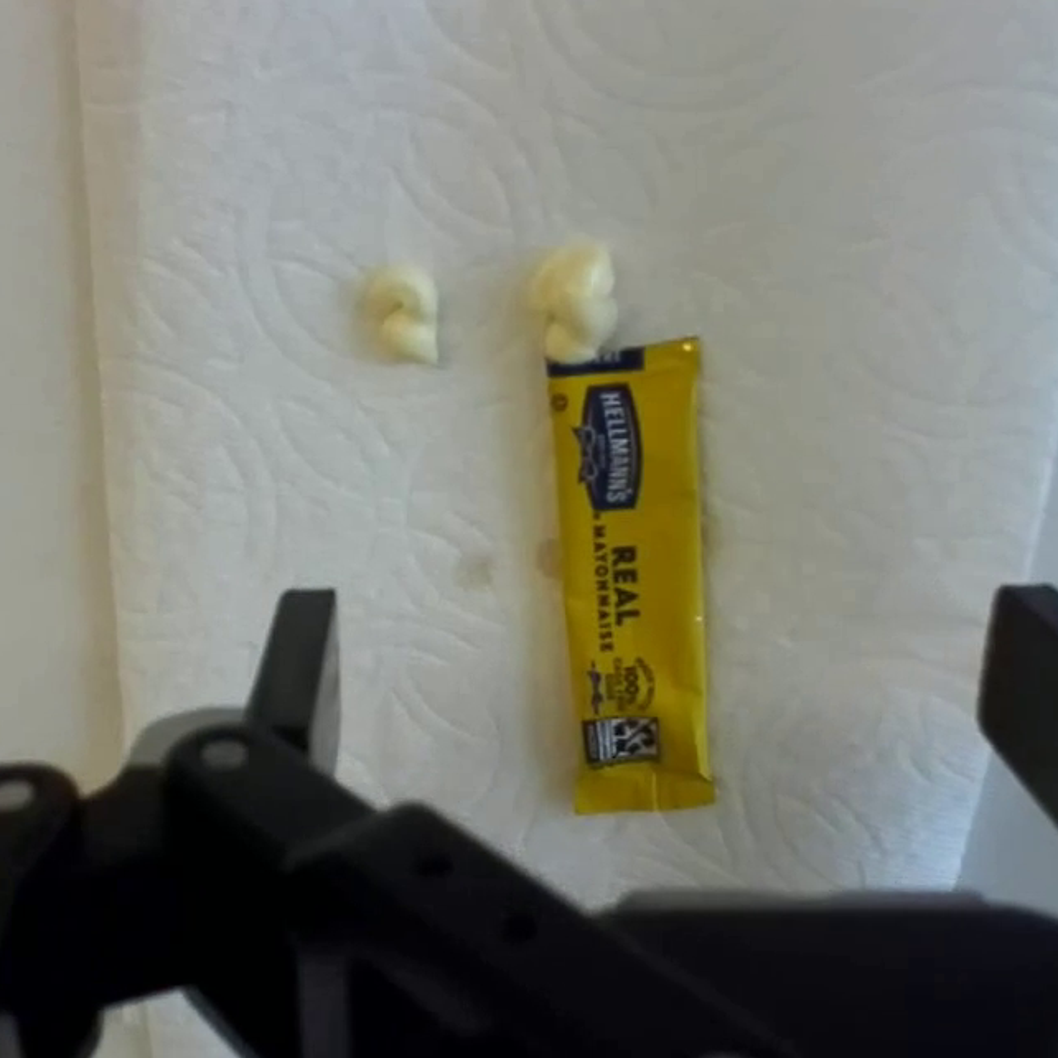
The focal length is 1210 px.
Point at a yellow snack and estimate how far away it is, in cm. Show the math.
Pixel: (635, 584)
Opposite edges: (558, 579), (703, 574)
Apparent size = sqrt((703 - 558)^2 + (579 - 574)^2) = 145 px
True size: about 2.9 cm
Depth = focal length * true size / apparent size = 1210 * 2.9 / 145 = 24.2 cm
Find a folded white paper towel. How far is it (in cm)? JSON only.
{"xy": [302, 124], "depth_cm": 21.8}
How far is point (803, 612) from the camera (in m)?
0.24
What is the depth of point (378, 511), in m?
0.24
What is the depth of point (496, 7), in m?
0.21
